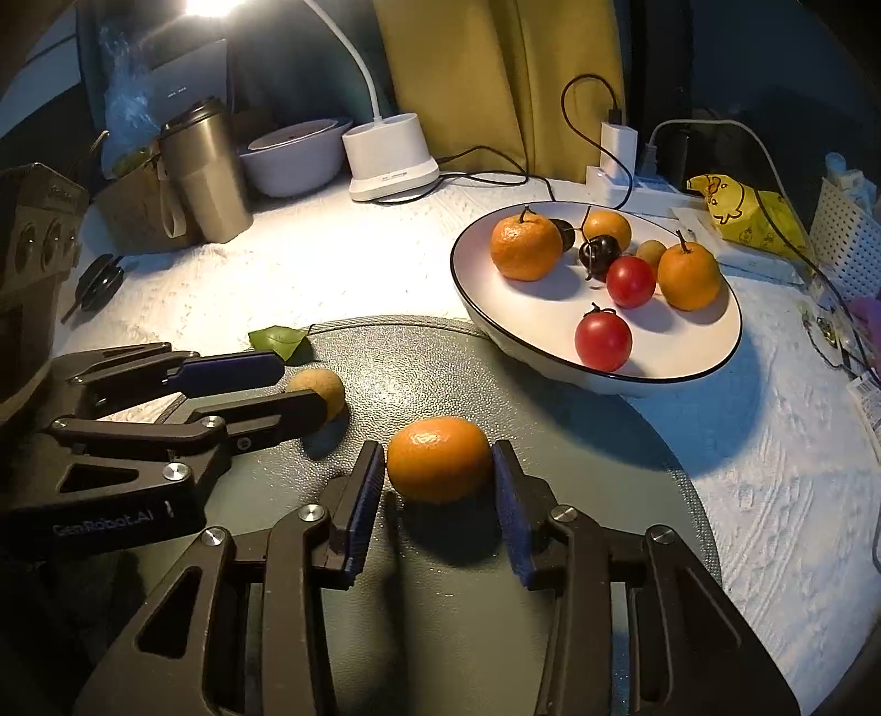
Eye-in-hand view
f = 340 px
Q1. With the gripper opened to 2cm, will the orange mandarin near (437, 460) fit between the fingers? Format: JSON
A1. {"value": false}

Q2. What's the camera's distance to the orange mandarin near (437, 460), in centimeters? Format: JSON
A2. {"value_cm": 10.3}

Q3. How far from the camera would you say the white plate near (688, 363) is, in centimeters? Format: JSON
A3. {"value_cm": 13.6}

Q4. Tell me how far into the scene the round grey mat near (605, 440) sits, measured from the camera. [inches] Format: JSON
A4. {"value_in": 5.1}

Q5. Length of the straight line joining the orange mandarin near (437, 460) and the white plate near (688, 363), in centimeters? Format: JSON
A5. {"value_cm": 13.3}

